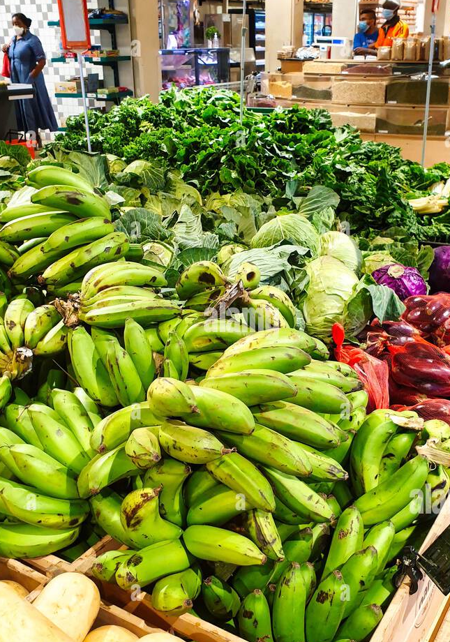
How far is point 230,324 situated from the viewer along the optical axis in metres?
1.48

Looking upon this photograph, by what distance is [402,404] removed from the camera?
2065 mm

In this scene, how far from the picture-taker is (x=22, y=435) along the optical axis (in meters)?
1.44

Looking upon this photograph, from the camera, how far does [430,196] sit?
3936mm

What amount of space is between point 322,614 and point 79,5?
3.82 metres

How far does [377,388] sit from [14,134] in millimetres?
9781

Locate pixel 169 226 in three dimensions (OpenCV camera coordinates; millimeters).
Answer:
(-226, -382, 2666)

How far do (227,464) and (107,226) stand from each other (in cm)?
89

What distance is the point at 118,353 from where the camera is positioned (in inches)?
55.5

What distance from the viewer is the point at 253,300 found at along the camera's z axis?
65.7 inches

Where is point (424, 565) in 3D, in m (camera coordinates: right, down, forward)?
(0.41, 0.50, 1.29)

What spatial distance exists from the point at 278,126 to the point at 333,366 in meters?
3.02

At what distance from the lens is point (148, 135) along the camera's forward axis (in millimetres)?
4240

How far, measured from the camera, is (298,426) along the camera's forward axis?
1.27 m

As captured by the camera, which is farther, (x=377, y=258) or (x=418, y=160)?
(x=418, y=160)

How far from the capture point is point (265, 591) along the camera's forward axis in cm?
124

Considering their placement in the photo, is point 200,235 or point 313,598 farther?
point 200,235

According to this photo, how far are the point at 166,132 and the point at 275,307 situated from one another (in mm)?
2735

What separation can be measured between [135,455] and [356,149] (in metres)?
3.08

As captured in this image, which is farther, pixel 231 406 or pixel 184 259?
pixel 184 259

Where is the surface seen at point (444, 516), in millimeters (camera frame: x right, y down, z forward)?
(494, 438, 1428)

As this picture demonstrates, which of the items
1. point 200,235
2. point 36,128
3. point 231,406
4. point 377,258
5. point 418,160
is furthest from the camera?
point 36,128

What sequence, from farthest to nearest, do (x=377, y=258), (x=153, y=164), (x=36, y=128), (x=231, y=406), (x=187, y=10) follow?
1. (x=187, y=10)
2. (x=36, y=128)
3. (x=153, y=164)
4. (x=377, y=258)
5. (x=231, y=406)
